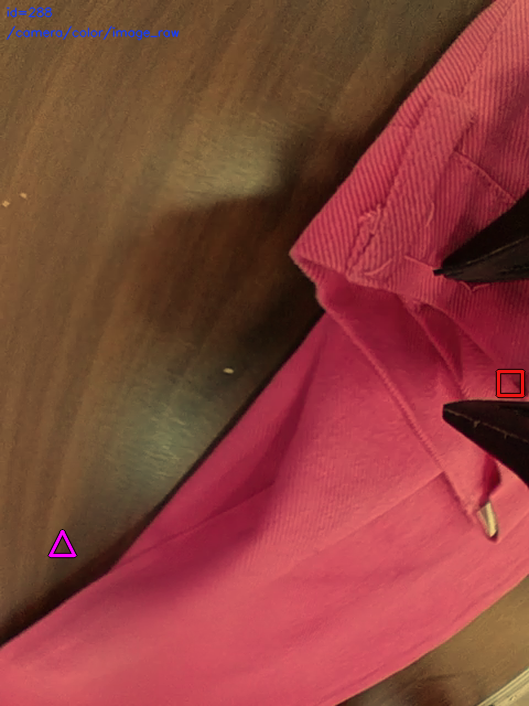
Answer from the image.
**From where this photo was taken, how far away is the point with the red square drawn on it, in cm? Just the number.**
10.0

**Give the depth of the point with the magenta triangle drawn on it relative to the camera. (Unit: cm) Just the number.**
13.0

